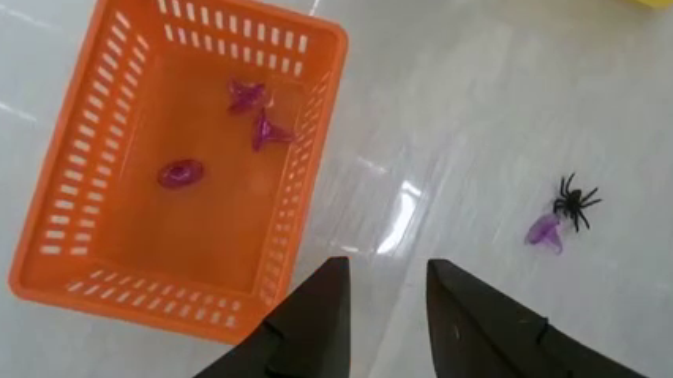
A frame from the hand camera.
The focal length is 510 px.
Would turning the camera left reduce the error in centring the black spider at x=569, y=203? Format: JSON
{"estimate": "no"}
For someone standing behind the camera and looking the same way, is the black spider to their right or left? Format: JSON
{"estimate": "right"}
If a crop mistakenly cut the part of the orange basket at x=147, y=255 out of the photo, which half was removed, right or left? Format: JSON
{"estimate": "left"}
